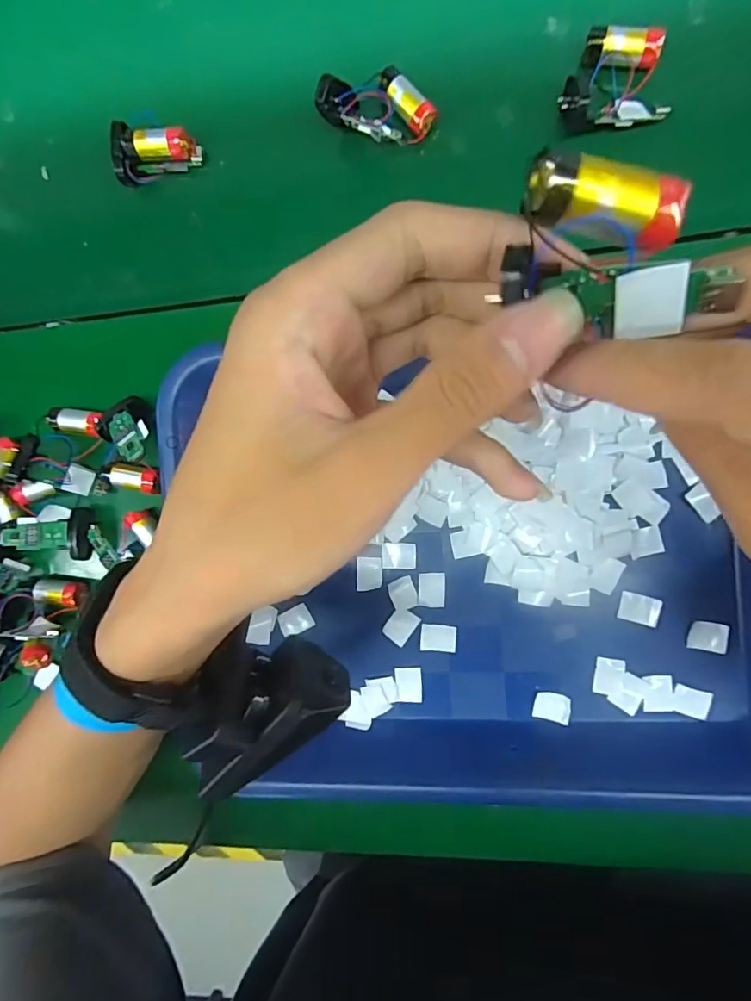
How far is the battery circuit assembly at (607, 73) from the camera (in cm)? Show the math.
Edges: (557, 106), (670, 107)
Actual size ≈ 6.0 cm
Size in pixels = √((670 - 557)² + (107 - 106)²) = 113 px
Focal length ≈ 500 px
Distance from the camera = focal length × actual size / size in pixels = 500 × 6.0 / 113 = 26.5 cm
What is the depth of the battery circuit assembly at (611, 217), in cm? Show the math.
Edges: (500, 277), (743, 277)
Actual size ≈ 5.9 cm
Size in pixels = 743 - 500 = 243 px
Distance from the camera = focal length × actual size / size in pixels = 500 × 5.9 / 243 = 12.1 cm
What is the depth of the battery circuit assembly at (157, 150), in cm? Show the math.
Edges: (110, 154), (205, 154)
Actual size ≈ 5.7 cm
Size in pixels = 205 - 110 = 95 px
Distance from the camera = focal length × actual size / size in pixels = 500 × 5.7 / 95 = 30.0 cm
